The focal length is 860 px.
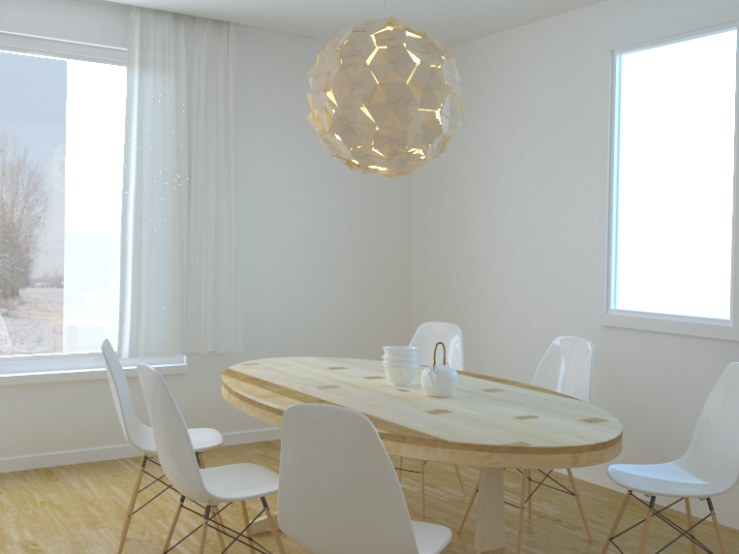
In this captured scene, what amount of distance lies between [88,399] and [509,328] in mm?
2586

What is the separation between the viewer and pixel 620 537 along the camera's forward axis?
391 cm

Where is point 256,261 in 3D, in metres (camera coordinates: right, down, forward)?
(-0.74, -0.11, 5.67)

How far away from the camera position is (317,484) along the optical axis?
2.28m

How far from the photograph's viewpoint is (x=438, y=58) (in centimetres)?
323

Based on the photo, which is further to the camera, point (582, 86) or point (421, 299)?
point (421, 299)

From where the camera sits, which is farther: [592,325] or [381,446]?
[592,325]

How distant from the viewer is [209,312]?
212 inches

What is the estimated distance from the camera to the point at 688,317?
13.8 ft

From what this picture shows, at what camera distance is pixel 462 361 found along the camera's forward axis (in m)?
4.53

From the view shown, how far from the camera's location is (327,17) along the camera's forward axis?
17.2 feet

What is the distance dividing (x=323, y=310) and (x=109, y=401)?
5.00 ft

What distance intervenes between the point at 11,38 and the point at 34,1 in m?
0.25

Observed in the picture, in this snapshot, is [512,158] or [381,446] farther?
[512,158]

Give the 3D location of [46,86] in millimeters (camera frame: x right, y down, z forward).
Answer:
(-1878, -1108, 5032)

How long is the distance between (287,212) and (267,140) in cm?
49

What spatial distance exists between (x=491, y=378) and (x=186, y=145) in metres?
2.54

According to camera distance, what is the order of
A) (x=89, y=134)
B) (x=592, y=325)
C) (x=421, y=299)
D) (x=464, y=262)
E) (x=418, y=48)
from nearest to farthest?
(x=418, y=48), (x=592, y=325), (x=89, y=134), (x=464, y=262), (x=421, y=299)

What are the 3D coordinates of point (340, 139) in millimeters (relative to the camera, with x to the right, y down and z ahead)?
(-113, -535, 3340)

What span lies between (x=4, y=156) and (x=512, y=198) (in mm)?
3011

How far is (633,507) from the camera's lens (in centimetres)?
437

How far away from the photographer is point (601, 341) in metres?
4.74

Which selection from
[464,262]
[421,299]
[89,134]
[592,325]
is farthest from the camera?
[421,299]
